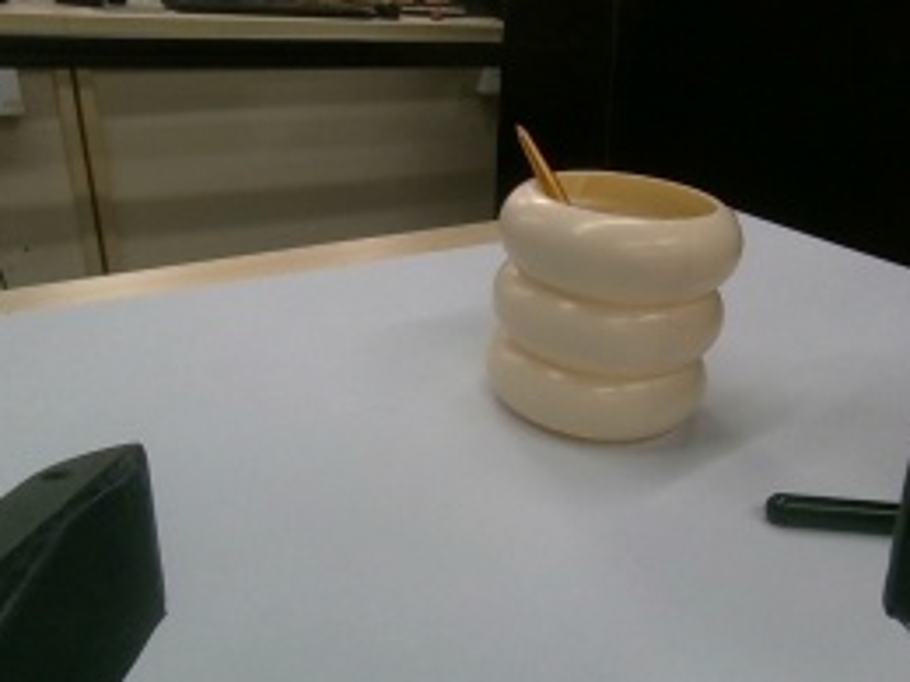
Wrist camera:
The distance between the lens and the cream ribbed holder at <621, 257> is 289 mm.
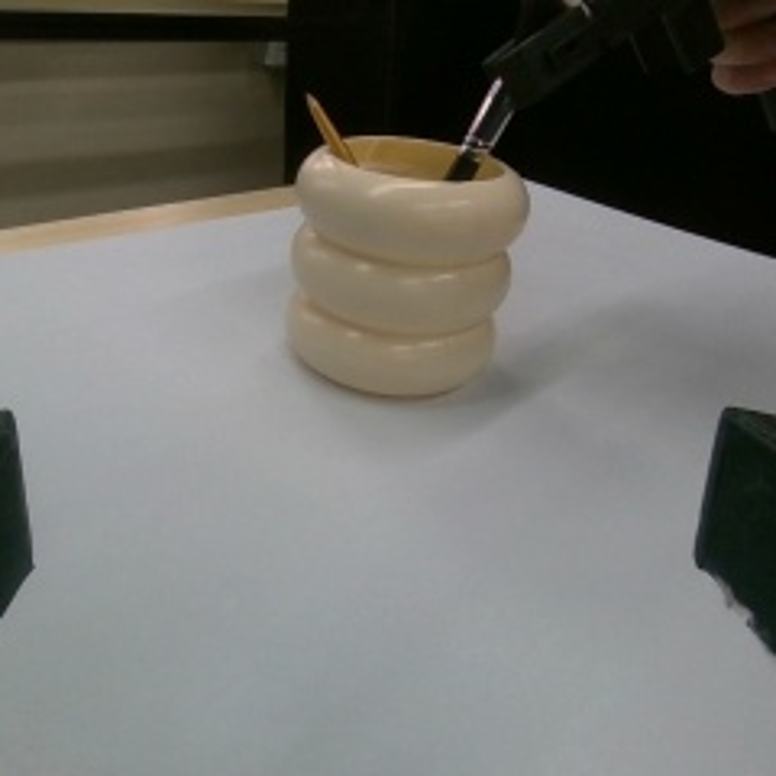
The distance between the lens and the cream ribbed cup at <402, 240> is 280 mm.
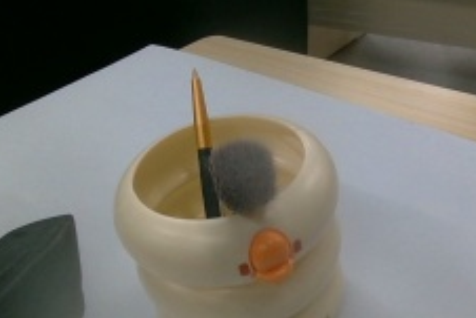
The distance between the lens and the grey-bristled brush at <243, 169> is 153 mm.
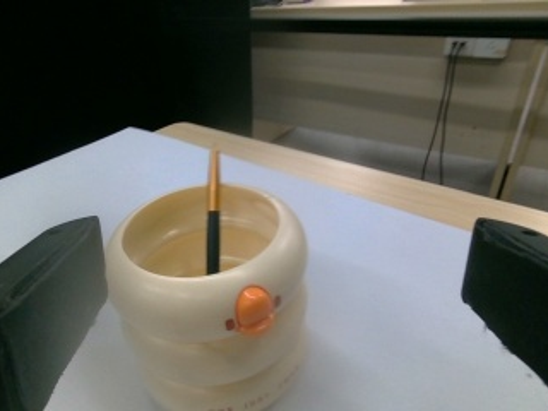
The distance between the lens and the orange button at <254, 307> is 150 mm.
